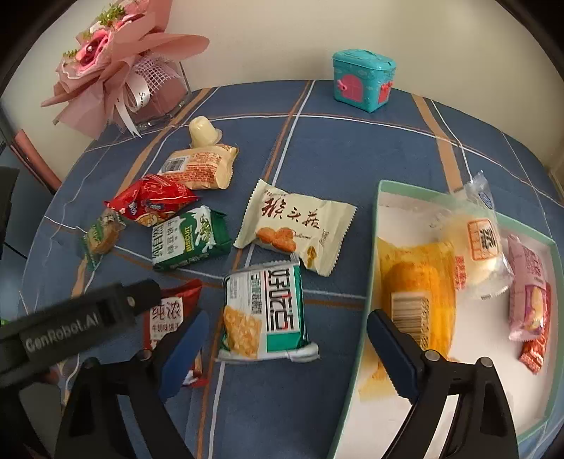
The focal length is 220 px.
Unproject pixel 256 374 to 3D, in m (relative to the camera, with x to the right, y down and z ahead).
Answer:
(-0.021, 0.089, 0.136)

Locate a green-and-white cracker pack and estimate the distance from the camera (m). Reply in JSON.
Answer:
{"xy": [264, 311], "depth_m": 0.133}

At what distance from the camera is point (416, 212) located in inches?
6.51

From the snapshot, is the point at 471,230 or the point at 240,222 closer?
the point at 471,230

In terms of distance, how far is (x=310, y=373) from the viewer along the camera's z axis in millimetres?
133

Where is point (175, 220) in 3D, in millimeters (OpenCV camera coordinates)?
(-97, -25, 172)

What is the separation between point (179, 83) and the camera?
0.302 meters

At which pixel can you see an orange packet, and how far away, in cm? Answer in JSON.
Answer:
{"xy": [419, 282], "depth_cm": 10.6}

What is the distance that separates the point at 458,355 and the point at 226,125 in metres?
0.375

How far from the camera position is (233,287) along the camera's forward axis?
0.462ft

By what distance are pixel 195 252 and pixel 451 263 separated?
0.605 ft

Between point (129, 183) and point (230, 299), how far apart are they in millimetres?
257

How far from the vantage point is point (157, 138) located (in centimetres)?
28.7

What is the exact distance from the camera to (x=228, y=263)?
0.177 m

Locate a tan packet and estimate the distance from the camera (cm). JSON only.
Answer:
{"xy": [200, 169], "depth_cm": 19.1}

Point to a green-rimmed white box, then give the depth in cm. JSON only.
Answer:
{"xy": [384, 186], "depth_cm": 16.1}

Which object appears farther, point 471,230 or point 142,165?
point 142,165

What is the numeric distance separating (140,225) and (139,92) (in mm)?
206

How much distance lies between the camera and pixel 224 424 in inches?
4.66

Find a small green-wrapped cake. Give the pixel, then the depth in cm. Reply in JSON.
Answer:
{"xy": [102, 236], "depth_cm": 18.5}

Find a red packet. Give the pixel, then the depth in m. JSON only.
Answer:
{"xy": [152, 201], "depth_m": 0.156}

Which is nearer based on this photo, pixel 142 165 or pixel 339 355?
pixel 339 355

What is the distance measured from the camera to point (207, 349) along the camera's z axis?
5.75 inches
